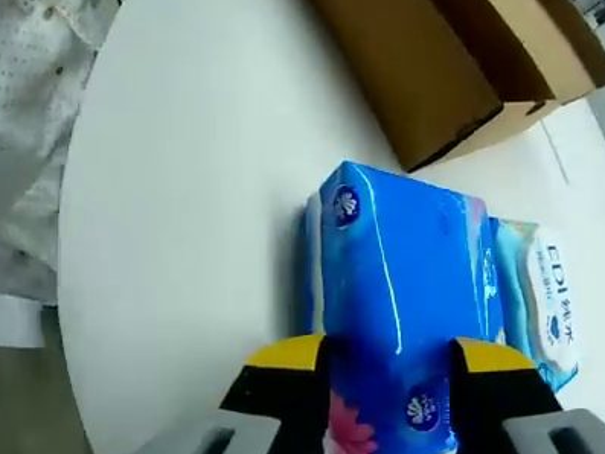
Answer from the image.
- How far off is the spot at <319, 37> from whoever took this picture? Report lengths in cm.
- Roughly 23.1 cm.
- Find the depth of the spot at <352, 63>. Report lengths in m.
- Roughly 0.231 m.
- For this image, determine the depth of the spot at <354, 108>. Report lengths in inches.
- Roughly 8.6 in.
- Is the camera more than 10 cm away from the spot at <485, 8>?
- Yes.
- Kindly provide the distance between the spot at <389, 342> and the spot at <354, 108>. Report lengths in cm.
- Roughly 17.1 cm.
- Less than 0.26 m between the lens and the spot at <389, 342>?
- Yes.
